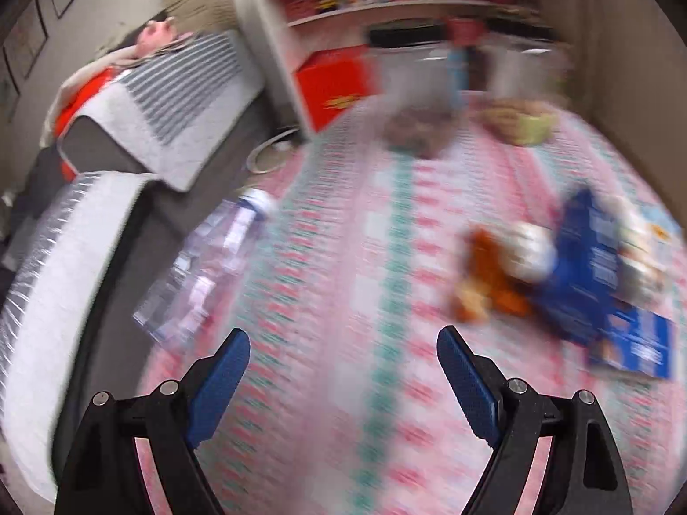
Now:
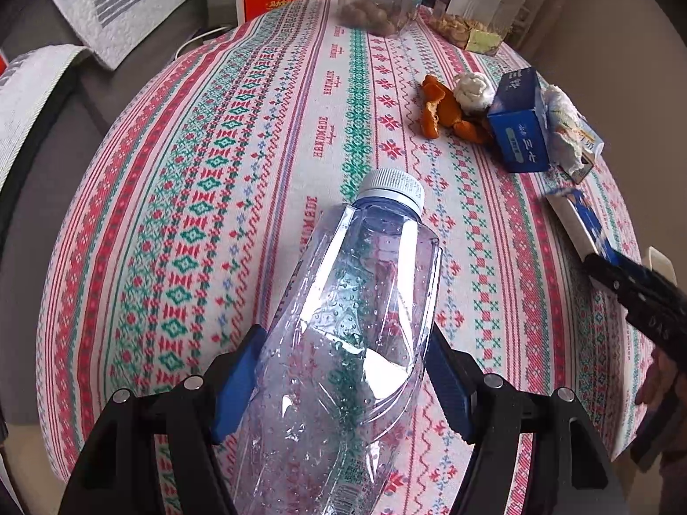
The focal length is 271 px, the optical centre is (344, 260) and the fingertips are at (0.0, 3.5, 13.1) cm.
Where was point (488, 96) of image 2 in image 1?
[534, 262]
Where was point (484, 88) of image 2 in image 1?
[530, 251]
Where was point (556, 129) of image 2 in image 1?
[620, 251]
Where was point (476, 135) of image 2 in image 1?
[523, 309]
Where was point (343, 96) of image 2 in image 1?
[381, 276]
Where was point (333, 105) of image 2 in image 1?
[370, 294]
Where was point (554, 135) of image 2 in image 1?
[619, 259]
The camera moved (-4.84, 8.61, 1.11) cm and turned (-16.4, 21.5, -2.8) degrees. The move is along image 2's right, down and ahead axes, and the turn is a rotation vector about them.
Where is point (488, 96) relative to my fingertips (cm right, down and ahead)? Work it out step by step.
Match in image 1: (534, 262)
Lens distortion: too large to triangulate
Depth by eye ≈ 15.8 cm
Right of the camera ≈ 11.1 cm
Down from the camera ≈ -12.6 cm
From the fingertips = (right, down, depth) − fingertips = (11.1, -12.6, 15.8) − (0.0, 3.5, 13.1) = (11.1, -16.1, 2.7) cm
Is that point where the fingertips would close? no
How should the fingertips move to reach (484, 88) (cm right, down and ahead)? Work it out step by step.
Match in image 1: (530, 251)
Lens distortion: too large to triangulate
Depth by eye ≈ 15.6 cm
Right of the camera ≈ 10.8 cm
Down from the camera ≈ -13.3 cm
From the fingertips = (right, down, depth) − fingertips = (10.8, -13.3, 15.6) − (0.0, 3.5, 13.1) = (10.8, -16.8, 2.5) cm
Is that point where the fingertips would close? no
